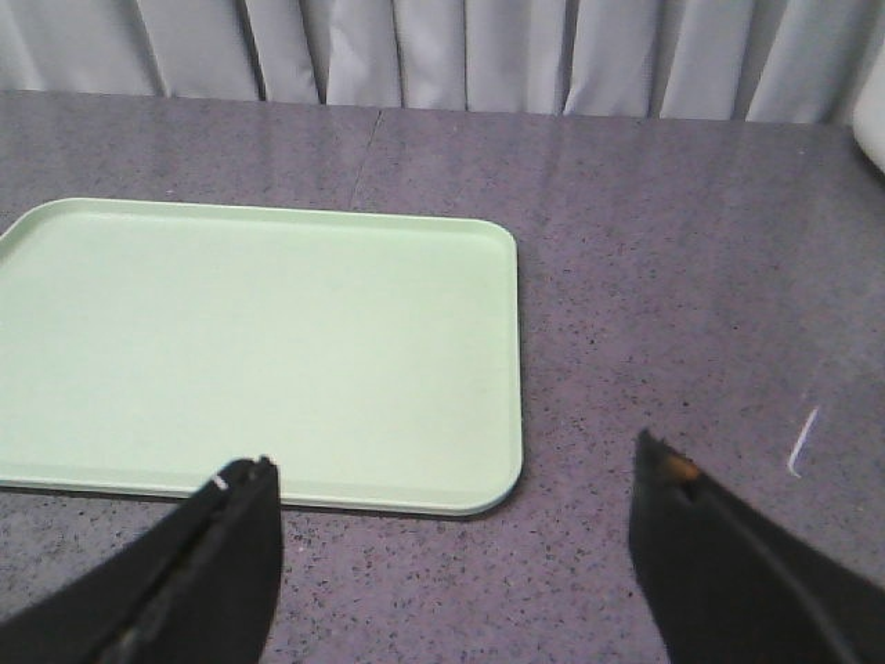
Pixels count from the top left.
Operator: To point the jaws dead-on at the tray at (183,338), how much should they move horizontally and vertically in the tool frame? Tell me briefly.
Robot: You'd move 166 millimeters left and 94 millimeters down.
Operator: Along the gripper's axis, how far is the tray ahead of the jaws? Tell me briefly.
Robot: It's 300 millimeters.
